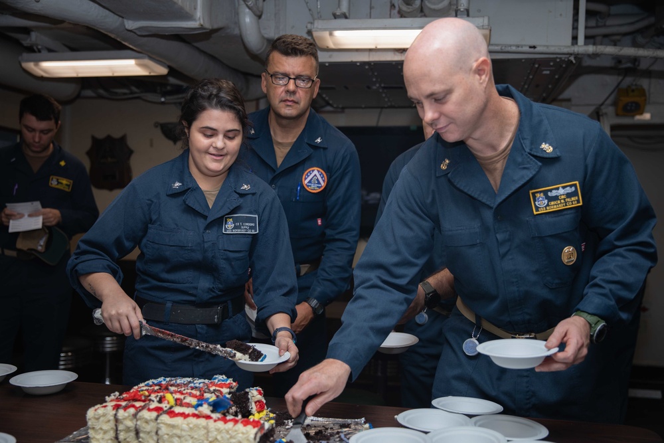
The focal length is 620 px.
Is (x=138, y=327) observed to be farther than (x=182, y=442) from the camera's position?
Yes

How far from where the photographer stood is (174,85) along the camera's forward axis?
5871mm

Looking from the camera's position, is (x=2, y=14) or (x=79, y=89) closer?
(x=2, y=14)

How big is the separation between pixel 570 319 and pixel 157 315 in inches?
51.2

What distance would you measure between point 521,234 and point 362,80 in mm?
3200

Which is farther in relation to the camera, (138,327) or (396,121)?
(396,121)

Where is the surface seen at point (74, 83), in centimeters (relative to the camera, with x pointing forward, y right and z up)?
(562, -235, 126)

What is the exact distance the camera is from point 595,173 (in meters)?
1.71

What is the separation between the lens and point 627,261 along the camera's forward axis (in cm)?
168

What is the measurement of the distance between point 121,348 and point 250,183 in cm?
302

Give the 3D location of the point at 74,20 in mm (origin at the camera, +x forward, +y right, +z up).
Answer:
(3395, -1417, 1108)

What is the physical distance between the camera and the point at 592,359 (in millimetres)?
1848

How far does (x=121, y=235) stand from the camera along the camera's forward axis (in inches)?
83.6

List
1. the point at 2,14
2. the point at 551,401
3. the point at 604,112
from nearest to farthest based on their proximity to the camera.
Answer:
the point at 551,401 < the point at 2,14 < the point at 604,112

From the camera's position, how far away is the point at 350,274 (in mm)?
2838

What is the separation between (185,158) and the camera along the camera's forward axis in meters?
2.29

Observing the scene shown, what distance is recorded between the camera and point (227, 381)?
1820 millimetres

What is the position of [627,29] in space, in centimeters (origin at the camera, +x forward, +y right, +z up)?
(475, 227, 148)

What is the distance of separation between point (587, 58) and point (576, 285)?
3.93 metres

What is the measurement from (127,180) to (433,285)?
15.4 ft

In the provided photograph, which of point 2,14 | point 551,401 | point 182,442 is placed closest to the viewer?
point 182,442

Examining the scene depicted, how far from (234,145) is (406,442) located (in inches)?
48.0

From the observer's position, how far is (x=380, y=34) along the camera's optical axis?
371 centimetres
